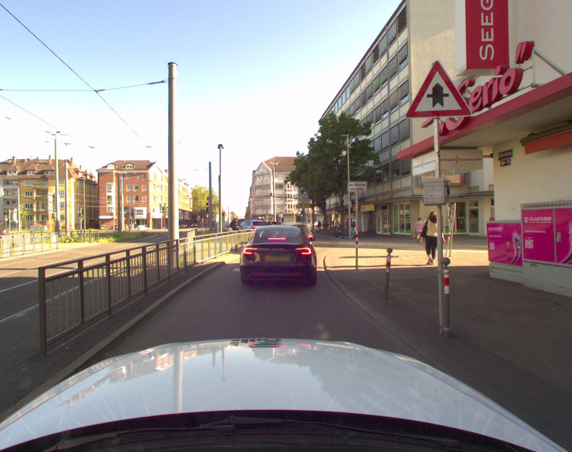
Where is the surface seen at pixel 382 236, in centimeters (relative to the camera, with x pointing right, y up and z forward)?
(838, -90, 2904)

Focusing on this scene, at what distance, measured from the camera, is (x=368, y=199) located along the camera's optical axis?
3625 cm

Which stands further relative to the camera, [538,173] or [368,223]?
[368,223]

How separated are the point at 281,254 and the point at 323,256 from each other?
6.59 m

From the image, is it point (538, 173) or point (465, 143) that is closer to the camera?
point (538, 173)

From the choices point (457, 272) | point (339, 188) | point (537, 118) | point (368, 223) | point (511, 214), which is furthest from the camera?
point (368, 223)

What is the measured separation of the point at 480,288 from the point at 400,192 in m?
23.4

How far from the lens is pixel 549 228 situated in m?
6.64

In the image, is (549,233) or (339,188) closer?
(549,233)

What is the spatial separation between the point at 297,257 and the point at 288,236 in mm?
502

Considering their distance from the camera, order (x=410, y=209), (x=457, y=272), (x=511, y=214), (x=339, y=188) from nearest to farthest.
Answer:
(x=511, y=214)
(x=457, y=272)
(x=410, y=209)
(x=339, y=188)

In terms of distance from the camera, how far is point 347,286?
7.33 meters

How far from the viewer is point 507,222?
7.75 m

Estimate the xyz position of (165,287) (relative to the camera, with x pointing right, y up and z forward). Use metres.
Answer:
(-2.62, -1.31, 6.46)

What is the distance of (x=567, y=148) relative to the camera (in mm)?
6792

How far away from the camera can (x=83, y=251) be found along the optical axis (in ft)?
51.0

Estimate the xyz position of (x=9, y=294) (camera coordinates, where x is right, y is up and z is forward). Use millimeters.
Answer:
(-5746, -1403, 5870)

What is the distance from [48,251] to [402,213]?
27.6m

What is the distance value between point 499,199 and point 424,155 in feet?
6.80

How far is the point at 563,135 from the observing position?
21.1 feet

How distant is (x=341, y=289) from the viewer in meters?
7.18

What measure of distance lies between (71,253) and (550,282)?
17.1 m

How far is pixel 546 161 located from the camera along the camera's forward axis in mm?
7228
